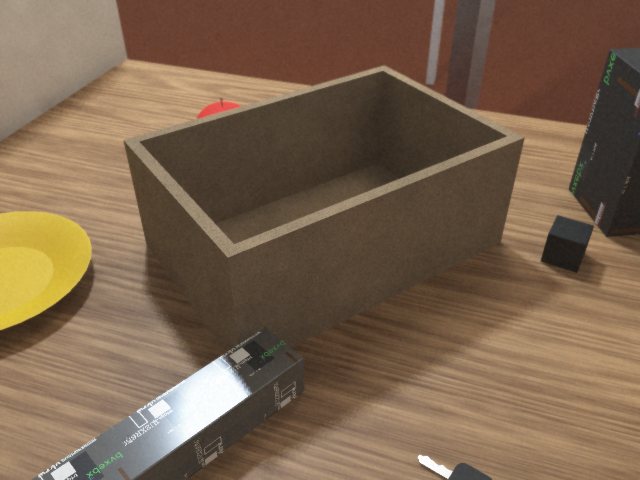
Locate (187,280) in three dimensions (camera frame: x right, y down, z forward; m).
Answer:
(-0.115, 0.035, 0.540)

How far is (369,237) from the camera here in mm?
504

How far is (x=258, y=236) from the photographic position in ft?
1.455

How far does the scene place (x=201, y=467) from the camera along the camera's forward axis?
1.411 ft

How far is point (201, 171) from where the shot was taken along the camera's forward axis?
0.608m

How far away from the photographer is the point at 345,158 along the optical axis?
714mm

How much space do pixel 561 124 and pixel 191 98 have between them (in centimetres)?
51.7

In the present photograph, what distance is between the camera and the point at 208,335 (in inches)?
20.89

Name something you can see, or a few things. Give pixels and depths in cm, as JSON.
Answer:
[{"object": "cube", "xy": [567, 243], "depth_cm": 58.2}]

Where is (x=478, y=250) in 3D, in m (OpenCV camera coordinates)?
(0.157, 0.010, 0.615)

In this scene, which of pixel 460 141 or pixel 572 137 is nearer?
pixel 460 141

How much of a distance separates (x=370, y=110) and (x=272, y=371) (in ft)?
1.172

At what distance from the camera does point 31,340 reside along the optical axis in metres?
0.526

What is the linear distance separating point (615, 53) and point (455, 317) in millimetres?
303

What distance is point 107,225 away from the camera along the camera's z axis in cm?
65.5

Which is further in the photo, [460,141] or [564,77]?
[564,77]

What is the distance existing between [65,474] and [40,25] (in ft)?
2.163

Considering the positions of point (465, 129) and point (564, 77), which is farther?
point (564, 77)
